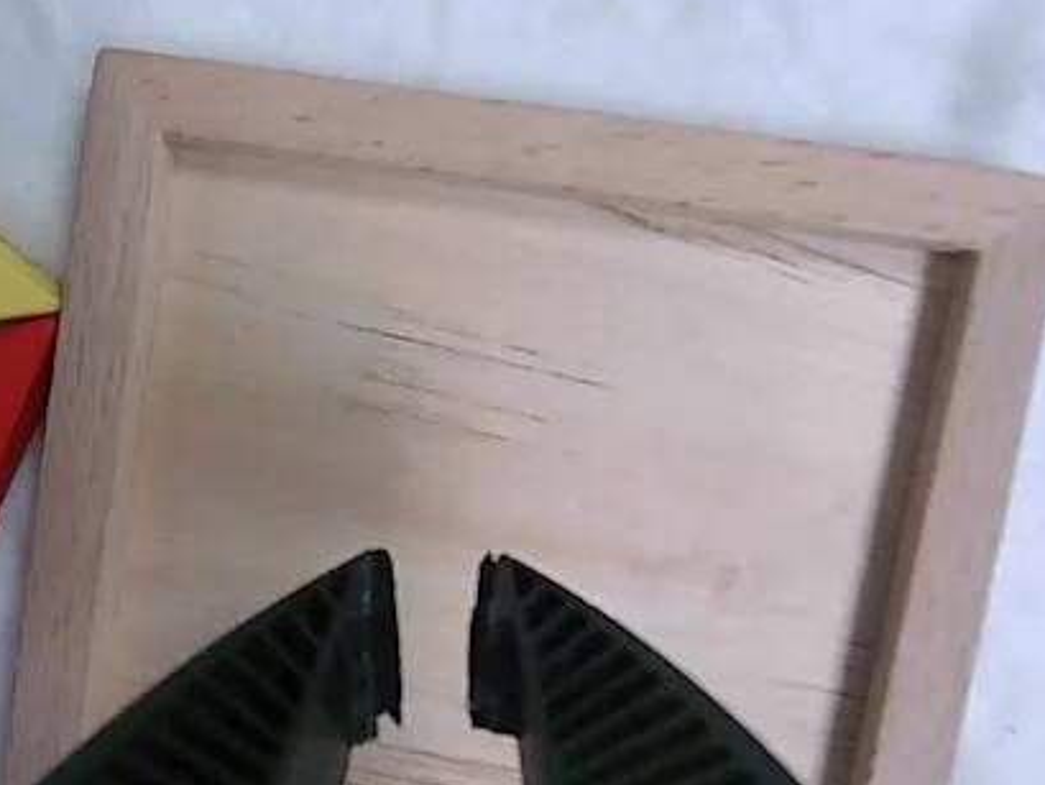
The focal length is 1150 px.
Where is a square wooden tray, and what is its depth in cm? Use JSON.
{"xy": [698, 369], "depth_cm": 15.2}
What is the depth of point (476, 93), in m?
0.150
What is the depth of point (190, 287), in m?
0.153
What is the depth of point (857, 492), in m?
0.151
